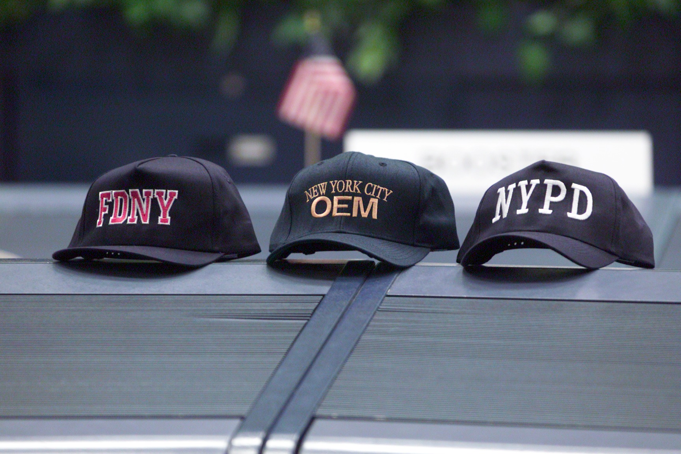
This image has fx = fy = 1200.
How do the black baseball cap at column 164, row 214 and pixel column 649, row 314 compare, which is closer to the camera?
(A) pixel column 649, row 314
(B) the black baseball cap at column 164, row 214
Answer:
(A) pixel column 649, row 314
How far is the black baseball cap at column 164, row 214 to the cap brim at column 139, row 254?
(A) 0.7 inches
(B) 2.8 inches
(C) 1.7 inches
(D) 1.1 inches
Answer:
(B) 2.8 inches
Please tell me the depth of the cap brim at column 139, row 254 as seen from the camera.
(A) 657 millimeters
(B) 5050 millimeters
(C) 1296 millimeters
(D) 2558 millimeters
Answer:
(C) 1296 millimeters
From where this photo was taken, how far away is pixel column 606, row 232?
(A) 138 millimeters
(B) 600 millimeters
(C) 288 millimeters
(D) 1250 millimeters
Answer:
(D) 1250 millimeters
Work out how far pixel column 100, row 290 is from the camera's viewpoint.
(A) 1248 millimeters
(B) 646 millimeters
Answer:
(A) 1248 millimeters
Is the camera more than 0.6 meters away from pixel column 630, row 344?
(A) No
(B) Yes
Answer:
(B) Yes
